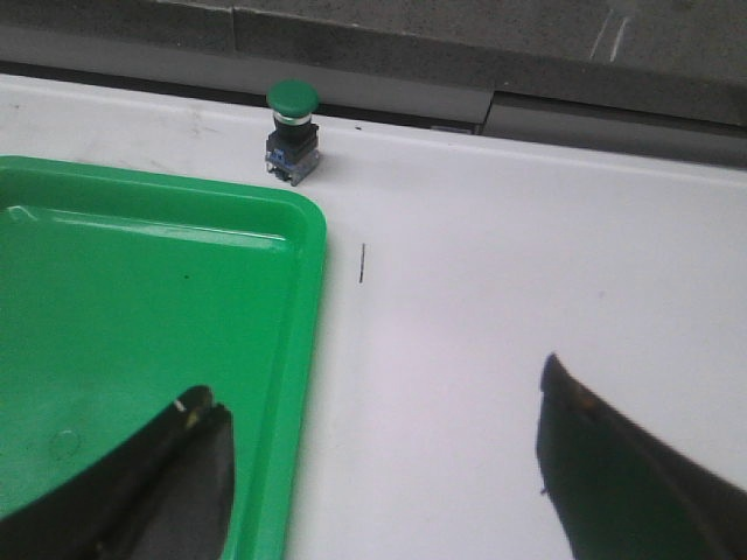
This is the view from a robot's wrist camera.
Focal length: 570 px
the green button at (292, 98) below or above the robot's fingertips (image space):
above
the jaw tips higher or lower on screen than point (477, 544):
higher
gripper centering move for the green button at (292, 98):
left by 2.5 inches; up by 1.5 inches
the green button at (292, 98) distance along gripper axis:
13.6 inches
